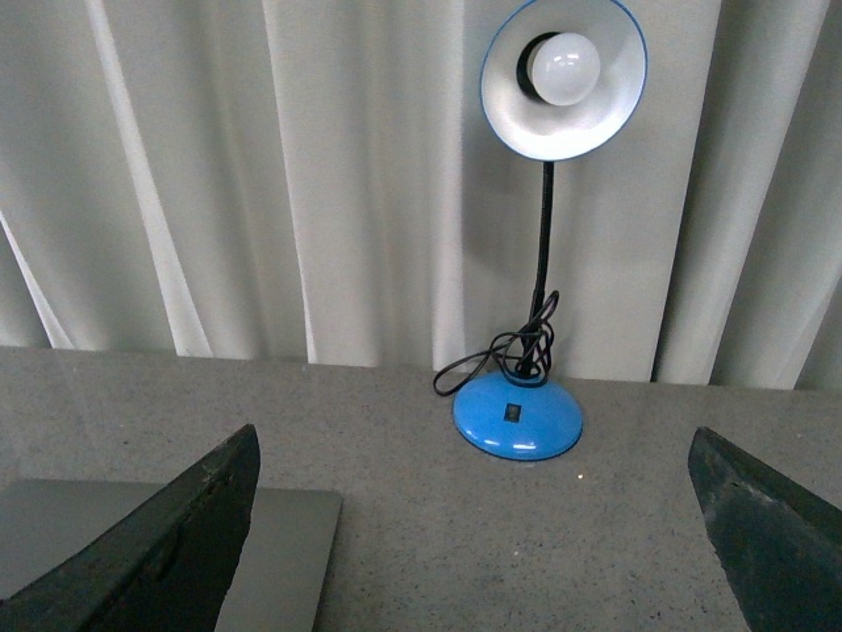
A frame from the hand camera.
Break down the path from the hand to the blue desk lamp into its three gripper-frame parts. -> 9.1 centimetres right, 3.4 centimetres up and 33.1 centimetres forward
